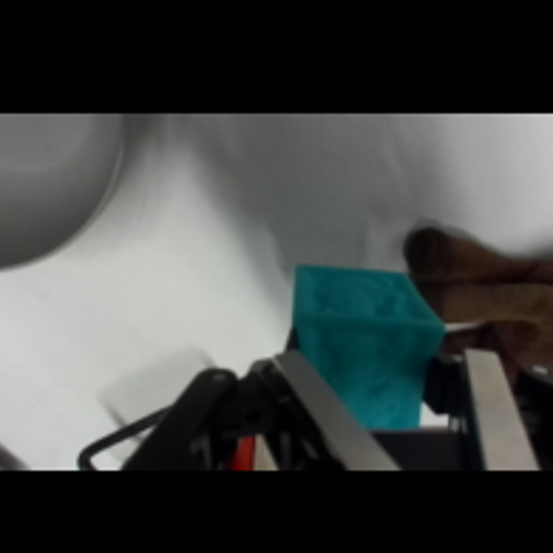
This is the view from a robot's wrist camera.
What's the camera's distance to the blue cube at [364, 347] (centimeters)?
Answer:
12.6
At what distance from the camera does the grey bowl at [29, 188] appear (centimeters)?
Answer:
21.1
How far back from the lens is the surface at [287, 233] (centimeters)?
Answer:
22.4
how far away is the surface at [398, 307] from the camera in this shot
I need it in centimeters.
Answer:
13.3
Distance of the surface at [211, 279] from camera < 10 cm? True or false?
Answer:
False.
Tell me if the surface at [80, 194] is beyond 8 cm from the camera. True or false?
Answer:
True.
